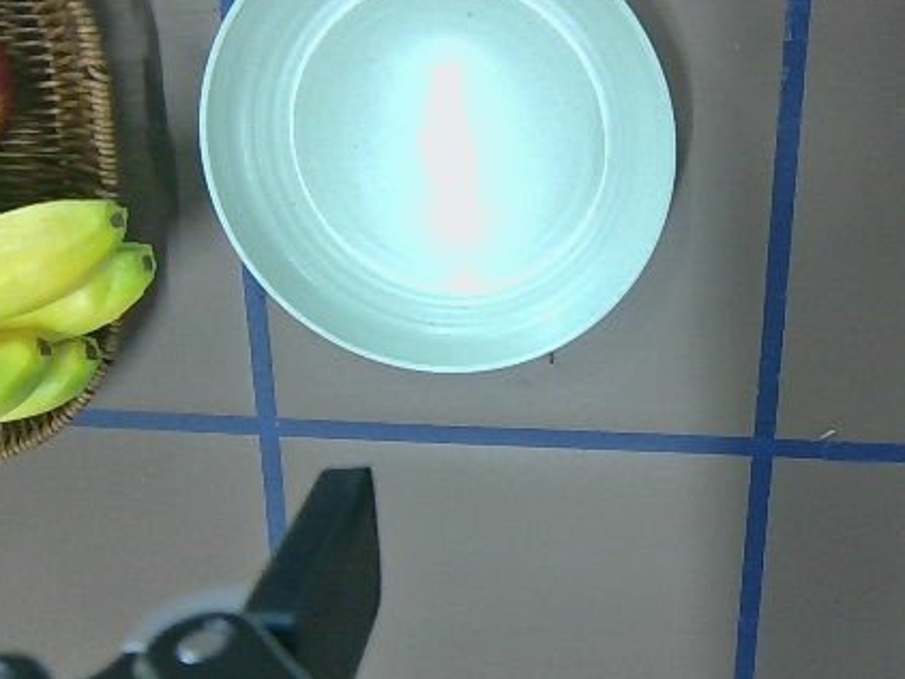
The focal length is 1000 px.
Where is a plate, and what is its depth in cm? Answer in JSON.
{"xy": [438, 114], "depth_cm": 42.8}
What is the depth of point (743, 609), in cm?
50.6
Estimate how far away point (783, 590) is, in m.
0.50
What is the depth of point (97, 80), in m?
0.40
